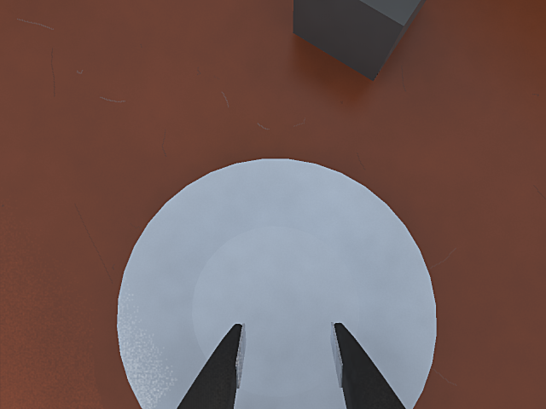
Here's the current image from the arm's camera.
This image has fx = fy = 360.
**Give the depth of the plate located at (275, 281) relative to the camera.
A. 4.9 inches B. 8.4 inches**
B.

**What distance is point (98, 215) from the camera at?
A. 41.0 inches B. 19.1 inches C. 8.9 inches**
C.

**How far into the scene is point (325, 286), counting from the camera?
A. 18.1 inches B. 8.3 inches C. 3.8 inches D. 1.8 inches**
B.

**For this image, determine the depth of point (281, 221).
A. 2.1 inches B. 4.2 inches C. 8.4 inches**
C.

**What depth does the camera see point (442, 14) at?
A. 8.9 inches B. 4.9 inches**
A.

**Estimate how far from the lens point (450, 185) is.
A. 4.3 inches B. 1.1 inches C. 2.1 inches D. 8.6 inches**
D.

**is the camera less than 5 inches away from point (538, 328)
A. No B. Yes**
A.

